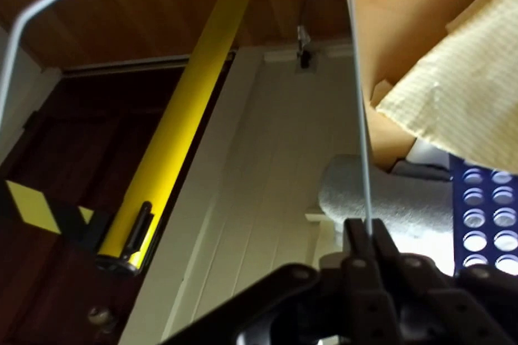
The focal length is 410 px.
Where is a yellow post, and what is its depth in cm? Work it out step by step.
Pixel: (166, 153)
Opposite edges: (159, 122), (192, 137)
Size in pixels = sqrt((192 - 159)^2 + (137 - 122)^2) = 36 px
True size: about 6.3 cm
Depth = focal length * true size / size in pixels = 410 * 6.3 / 36 = 71.8 cm
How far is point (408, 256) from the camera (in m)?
0.134
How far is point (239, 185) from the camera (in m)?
1.222
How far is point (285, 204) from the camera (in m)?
1.147
